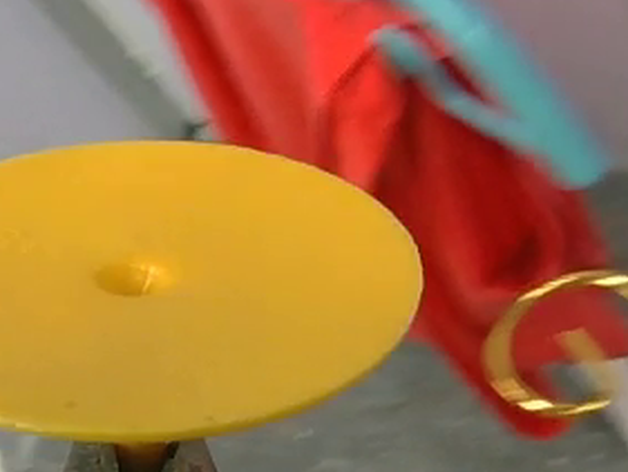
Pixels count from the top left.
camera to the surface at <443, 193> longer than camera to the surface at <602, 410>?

no

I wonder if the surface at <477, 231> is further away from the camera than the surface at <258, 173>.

yes

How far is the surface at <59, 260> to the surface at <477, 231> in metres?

0.254 m

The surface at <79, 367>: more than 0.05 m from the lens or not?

yes

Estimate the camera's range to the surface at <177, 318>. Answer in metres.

0.105 m

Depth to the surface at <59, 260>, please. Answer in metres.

0.113 m

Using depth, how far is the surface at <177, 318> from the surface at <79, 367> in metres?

0.015 m

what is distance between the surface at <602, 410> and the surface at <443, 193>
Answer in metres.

0.315 m

